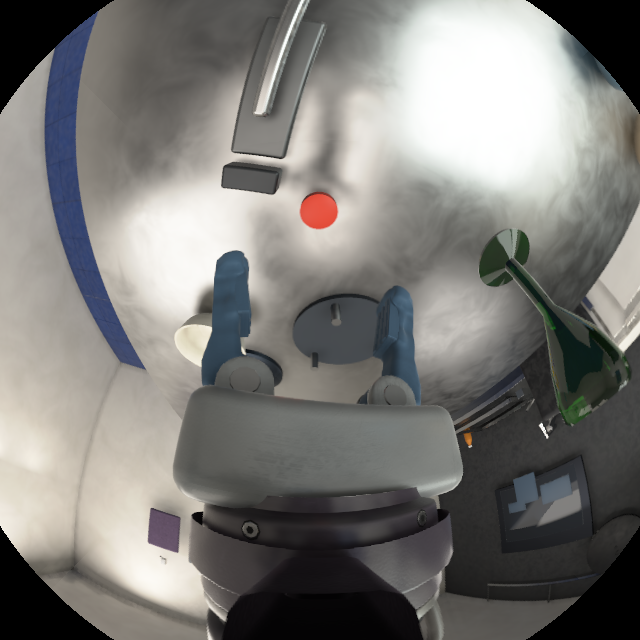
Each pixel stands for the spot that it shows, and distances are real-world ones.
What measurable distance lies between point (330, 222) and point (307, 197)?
0.03 metres

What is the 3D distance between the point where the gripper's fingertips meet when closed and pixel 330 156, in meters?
0.14

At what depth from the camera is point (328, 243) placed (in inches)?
9.26

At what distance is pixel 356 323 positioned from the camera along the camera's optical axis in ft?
1.03

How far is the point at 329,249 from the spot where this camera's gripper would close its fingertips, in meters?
0.13

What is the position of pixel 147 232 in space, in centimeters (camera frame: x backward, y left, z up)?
(-20.7, 20.7, 10.5)

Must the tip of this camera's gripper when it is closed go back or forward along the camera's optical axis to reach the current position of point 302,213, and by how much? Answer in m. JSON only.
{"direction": "forward", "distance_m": 0.077}

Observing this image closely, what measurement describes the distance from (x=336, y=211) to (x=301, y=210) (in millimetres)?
33

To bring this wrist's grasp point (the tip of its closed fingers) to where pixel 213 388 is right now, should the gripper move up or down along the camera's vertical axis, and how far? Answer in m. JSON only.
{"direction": "down", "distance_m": 0.035}

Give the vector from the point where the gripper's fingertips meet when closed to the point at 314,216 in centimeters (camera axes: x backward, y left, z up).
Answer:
(-7.8, 0.4, 7.7)

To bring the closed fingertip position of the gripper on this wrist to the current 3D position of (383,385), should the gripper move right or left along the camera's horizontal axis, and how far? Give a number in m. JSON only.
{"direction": "right", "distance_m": 0.023}

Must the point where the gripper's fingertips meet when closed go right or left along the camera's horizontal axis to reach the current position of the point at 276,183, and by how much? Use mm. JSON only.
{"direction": "left", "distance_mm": 35}

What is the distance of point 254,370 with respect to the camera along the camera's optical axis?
0.218ft

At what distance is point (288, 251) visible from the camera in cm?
24.1

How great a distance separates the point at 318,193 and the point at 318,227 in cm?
3.4

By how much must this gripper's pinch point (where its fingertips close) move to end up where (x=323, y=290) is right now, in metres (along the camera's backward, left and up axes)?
(-0.160, -0.006, 0.016)

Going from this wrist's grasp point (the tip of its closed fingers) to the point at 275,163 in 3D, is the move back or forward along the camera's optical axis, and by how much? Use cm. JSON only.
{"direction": "forward", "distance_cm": 5.0}

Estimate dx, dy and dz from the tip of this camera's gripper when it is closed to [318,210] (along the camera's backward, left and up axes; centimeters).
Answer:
(-7.3, 0.0, 8.1)

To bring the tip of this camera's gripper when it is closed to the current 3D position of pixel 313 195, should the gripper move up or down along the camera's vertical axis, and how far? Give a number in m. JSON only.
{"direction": "up", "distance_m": 0.093}

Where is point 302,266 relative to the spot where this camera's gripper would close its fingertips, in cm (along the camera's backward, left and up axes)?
(-13.5, 1.9, 4.1)
